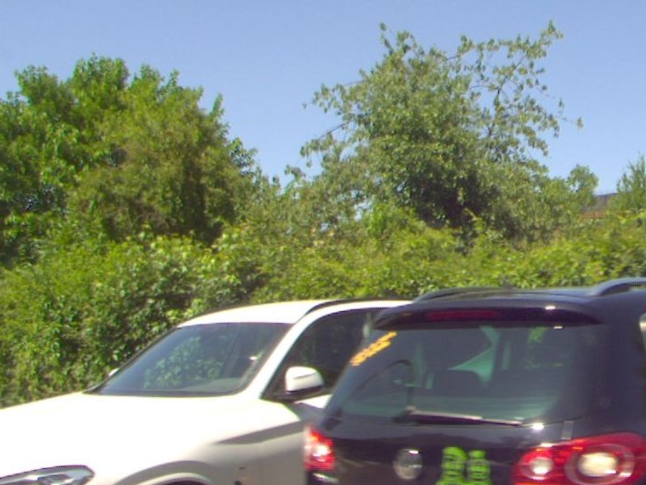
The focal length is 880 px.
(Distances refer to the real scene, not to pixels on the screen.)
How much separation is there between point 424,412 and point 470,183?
14577 millimetres

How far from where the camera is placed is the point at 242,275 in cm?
1285

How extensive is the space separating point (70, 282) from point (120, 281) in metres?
2.60

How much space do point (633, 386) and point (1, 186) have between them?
27314 millimetres

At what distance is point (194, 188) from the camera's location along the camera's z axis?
63.9ft

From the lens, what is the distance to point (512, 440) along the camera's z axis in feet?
9.72

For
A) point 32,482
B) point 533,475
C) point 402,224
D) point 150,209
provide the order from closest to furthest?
1. point 533,475
2. point 32,482
3. point 402,224
4. point 150,209

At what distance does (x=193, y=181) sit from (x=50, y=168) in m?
9.33

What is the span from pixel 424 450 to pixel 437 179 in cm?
1368

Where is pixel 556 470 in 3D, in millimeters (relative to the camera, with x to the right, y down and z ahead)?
(810, 761, 2945)

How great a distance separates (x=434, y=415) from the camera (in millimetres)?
3193

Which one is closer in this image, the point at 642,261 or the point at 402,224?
the point at 642,261

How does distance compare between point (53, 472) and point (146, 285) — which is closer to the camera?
point (53, 472)

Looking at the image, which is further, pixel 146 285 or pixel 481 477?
pixel 146 285

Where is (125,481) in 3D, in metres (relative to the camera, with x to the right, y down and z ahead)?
(-0.92, 1.11, 4.40)

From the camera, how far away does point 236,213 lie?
1957 centimetres

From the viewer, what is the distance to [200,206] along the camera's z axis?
1944 cm

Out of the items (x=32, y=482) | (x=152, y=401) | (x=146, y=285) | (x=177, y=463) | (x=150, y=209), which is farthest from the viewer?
(x=150, y=209)

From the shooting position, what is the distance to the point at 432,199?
16865 millimetres

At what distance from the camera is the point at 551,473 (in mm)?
2955

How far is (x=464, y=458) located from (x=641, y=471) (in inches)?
24.9

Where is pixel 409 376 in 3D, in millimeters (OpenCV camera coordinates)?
(378, 567, 3892)

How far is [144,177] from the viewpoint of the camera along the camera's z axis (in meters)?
18.9
